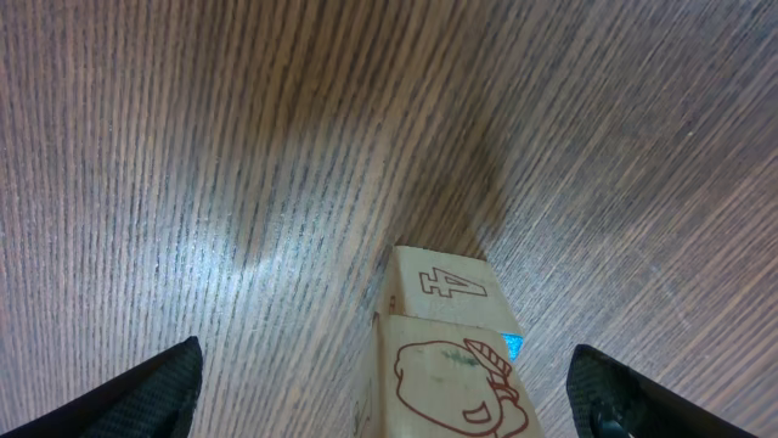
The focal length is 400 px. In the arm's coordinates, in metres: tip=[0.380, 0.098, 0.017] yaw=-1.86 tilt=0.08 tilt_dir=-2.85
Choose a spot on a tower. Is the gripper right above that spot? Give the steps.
Tower: pixel (445, 353)
Where the gripper would land: (381, 293)
Error right in the picture ~ 0.012 m
Error up in the picture ~ 0.015 m, ignoring height (the point only appears below the landing spot because of the viewpoint)
Picture right, in the arm's axes = (cos(yaw), sin(yaw)) = (cos(-1.86), sin(-1.86)) = (-0.285, -0.958)
Picture up, in the arm's axes = (-sin(yaw), cos(yaw)) = (0.958, -0.285)
Move = error right * picture right + error up * picture up = 0.012 * (-0.285, -0.958) + 0.015 * (0.958, -0.285) = (0.011, -0.016) m
Target = tip + move = (0.380, 0.098) + (0.011, -0.016) = (0.391, 0.082) m
Length of the move = sqrt(0.011**2 + (-0.016)**2) = 0.019 m
Lined up (within 0.02 m)? 0.019 < 0.02, so yes
